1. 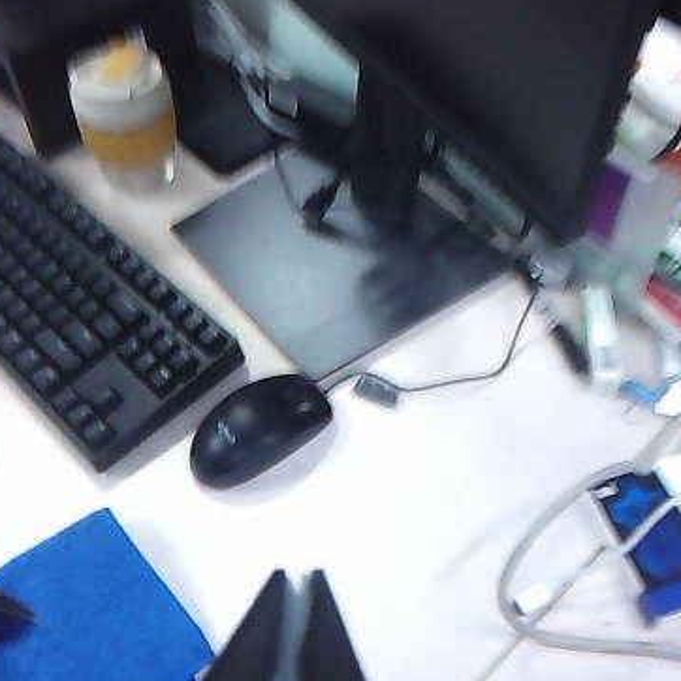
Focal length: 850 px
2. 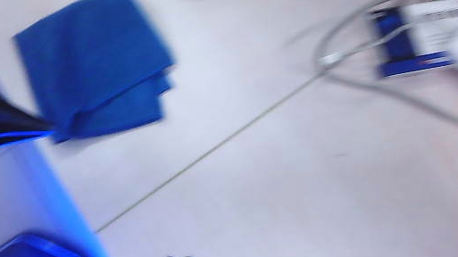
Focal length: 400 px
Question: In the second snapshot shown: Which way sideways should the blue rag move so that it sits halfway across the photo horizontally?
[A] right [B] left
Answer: [A] right

